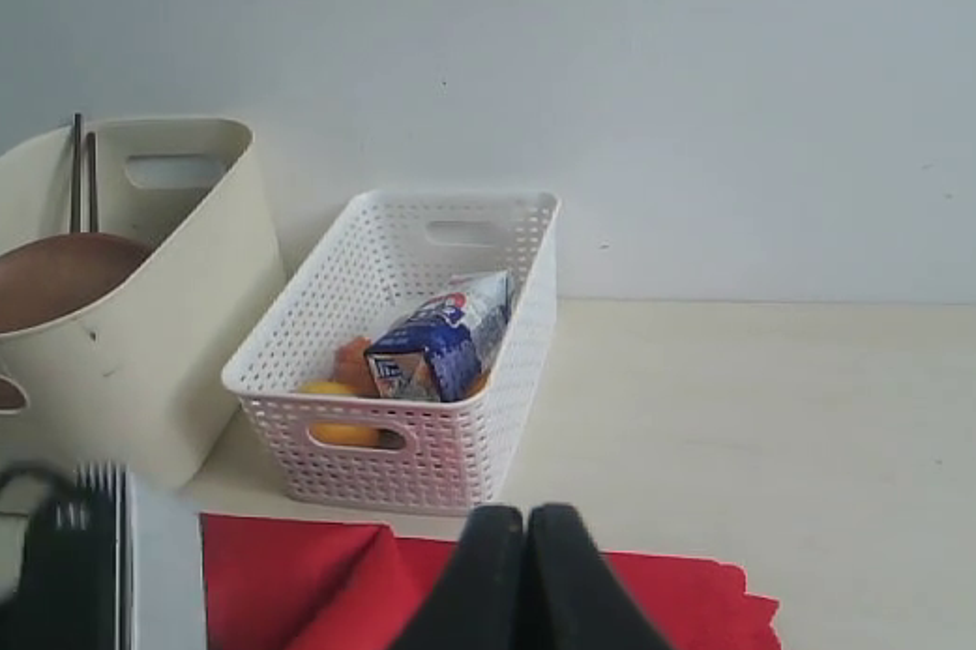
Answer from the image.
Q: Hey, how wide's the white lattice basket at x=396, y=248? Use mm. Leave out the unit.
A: 183
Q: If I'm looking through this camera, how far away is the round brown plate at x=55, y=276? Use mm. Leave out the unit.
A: 572
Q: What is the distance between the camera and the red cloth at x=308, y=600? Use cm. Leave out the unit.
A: 45.4
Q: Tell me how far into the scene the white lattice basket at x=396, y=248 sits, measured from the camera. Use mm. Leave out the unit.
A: 652
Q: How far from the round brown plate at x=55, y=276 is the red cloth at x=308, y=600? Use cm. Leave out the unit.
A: 27.2
